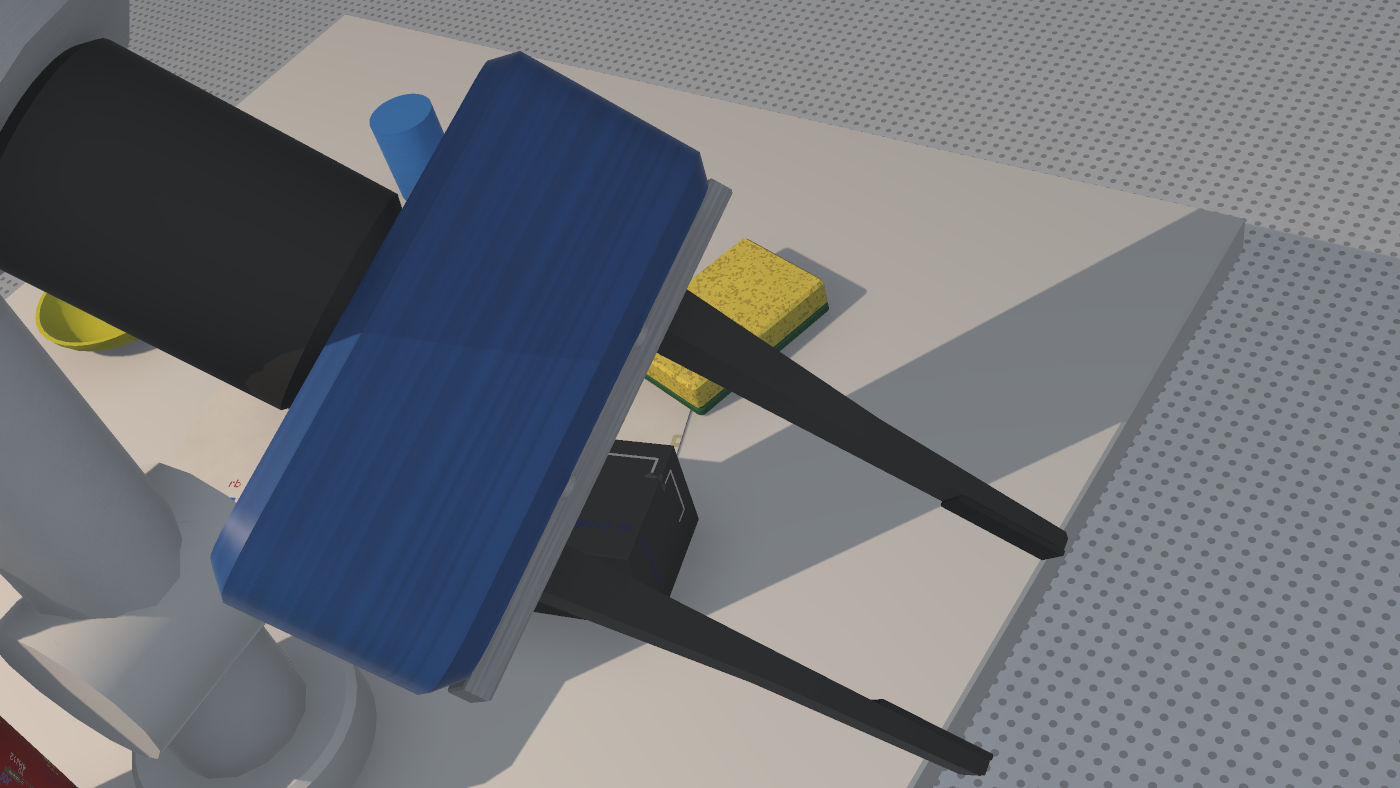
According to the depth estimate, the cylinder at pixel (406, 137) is 39.7 inches from the camera.
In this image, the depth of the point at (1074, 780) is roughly 58.1 inches.
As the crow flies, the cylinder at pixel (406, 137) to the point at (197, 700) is 19.0 inches.
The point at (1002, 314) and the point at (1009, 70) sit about 60.9 inches from each other.
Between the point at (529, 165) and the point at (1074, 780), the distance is 52.7 inches.
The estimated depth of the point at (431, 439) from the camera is 10.5 inches.
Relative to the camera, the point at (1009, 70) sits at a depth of 90.4 inches.
